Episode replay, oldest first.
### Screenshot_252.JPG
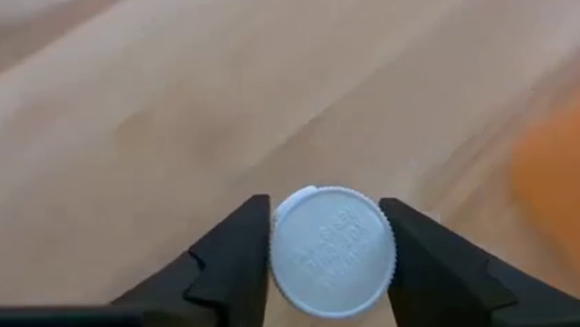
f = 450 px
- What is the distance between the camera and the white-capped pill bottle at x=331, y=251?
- Approximately 3.6 in.
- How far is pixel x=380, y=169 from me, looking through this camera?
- About 7.1 in from the camera.
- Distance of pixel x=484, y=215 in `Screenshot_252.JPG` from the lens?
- Estimated at 7.1 in.
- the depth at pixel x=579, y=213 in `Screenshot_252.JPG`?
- Maybe 7.3 in.
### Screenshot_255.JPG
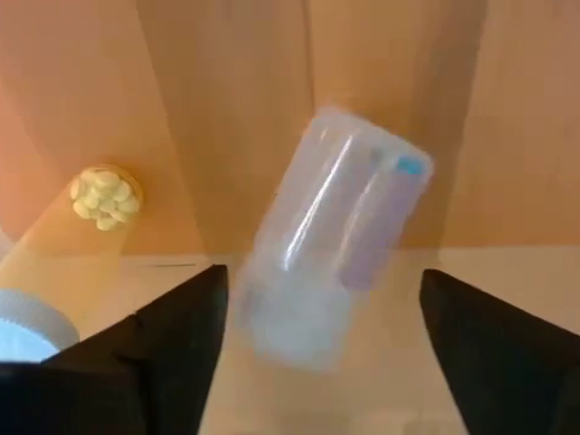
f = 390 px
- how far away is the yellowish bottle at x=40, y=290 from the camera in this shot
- Somewhere near 3.6 in.
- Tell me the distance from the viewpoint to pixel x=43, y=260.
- About 3.9 in from the camera.
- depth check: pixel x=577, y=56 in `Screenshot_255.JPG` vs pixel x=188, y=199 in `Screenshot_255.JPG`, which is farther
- That would be pixel x=188, y=199 in `Screenshot_255.JPG`.
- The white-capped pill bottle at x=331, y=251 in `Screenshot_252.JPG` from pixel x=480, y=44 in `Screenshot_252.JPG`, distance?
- That's roughly 6.0 in.
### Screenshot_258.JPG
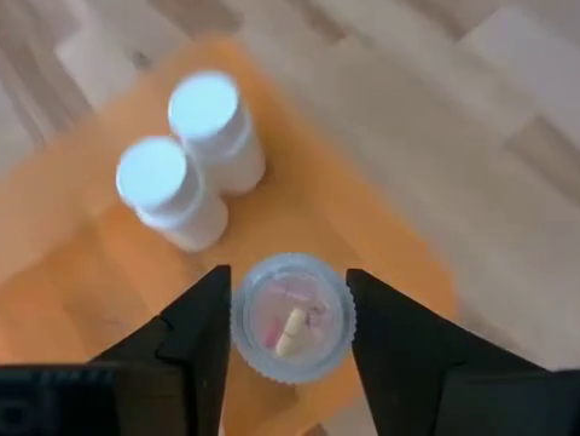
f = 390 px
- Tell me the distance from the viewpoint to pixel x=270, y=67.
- I'd say 11.7 in.
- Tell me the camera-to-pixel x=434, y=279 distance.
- Roughly 9.1 in.
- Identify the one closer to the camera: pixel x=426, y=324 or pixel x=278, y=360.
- Pixel x=426, y=324, I think.
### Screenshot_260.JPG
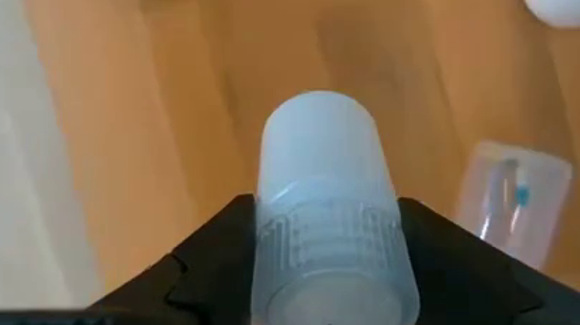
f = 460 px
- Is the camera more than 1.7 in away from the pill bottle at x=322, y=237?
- Yes.
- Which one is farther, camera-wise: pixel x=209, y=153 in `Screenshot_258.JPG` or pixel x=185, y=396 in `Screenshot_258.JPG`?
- pixel x=209, y=153 in `Screenshot_258.JPG`
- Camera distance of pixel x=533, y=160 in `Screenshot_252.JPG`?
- Maybe 7.4 in.
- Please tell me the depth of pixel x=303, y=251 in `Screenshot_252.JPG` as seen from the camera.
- The camera is 3.6 in from pixel x=303, y=251 in `Screenshot_252.JPG`.
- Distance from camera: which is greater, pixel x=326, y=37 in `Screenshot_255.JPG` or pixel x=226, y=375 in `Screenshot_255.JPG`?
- Looks like pixel x=226, y=375 in `Screenshot_255.JPG`.
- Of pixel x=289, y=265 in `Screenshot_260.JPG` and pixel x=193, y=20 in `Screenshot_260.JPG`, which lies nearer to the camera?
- Pixel x=289, y=265 in `Screenshot_260.JPG` is closer.
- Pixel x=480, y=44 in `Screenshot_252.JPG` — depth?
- About 7.9 in from the camera.
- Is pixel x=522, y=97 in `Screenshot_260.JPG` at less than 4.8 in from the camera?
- No.
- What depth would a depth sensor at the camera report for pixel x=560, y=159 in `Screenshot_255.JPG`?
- The depth is 5.1 in.
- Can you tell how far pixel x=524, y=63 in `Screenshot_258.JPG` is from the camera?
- About 10.8 in from the camera.
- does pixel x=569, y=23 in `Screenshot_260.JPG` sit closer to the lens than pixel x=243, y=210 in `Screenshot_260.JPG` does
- No.
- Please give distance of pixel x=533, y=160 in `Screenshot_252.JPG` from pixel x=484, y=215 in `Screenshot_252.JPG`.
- I'd say 1.4 in.
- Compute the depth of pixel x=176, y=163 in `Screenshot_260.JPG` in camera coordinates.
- Close to 7.8 in.
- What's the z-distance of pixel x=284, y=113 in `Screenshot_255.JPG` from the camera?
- Its depth is about 4.8 in.
